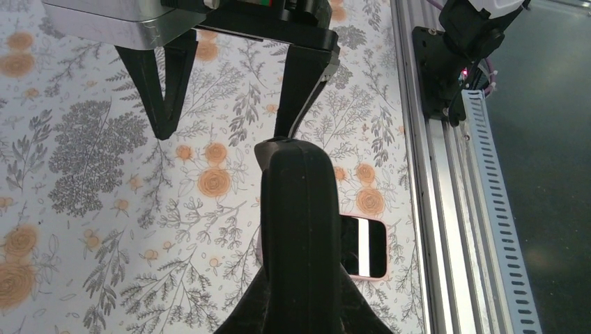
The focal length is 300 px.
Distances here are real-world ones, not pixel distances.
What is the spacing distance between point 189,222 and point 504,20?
460 millimetres

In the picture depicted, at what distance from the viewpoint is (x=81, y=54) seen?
413 mm

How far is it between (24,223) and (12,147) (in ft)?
0.315

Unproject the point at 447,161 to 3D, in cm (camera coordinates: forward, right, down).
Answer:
(44.9, 22.6, -0.8)

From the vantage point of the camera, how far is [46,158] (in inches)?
13.69

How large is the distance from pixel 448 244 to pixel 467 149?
0.160m

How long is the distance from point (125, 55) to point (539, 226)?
0.534 m

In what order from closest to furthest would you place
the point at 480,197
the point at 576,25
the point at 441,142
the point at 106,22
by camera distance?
the point at 106,22 < the point at 480,197 < the point at 441,142 < the point at 576,25

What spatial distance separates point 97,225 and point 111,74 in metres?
0.211

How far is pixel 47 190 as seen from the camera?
0.334 meters

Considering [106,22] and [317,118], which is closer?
[106,22]

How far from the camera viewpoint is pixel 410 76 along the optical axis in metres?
0.510

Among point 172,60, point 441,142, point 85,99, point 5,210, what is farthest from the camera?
point 441,142

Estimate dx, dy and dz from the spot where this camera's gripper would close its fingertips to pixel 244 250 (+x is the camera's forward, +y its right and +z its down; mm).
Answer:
(251, -62, 63)

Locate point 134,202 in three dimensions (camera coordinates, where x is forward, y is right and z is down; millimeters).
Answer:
(346, -187, 41)

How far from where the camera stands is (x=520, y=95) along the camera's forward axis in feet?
1.761

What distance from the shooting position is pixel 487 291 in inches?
14.64

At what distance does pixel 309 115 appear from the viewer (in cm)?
44.1

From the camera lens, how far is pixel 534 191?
0.451 m

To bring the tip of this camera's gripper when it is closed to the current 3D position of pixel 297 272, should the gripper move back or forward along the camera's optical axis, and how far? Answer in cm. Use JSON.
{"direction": "back", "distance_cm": 4.1}

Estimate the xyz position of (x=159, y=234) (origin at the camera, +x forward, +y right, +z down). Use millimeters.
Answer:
(336, -154, 77)

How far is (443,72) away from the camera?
18.91 inches

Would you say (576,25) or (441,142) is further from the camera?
(576,25)

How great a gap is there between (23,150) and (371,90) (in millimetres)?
470

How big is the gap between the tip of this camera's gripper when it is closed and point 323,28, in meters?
0.108

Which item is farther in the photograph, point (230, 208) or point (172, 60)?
point (230, 208)

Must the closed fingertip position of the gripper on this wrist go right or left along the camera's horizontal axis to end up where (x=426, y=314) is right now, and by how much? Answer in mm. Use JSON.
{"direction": "right", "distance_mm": 152}
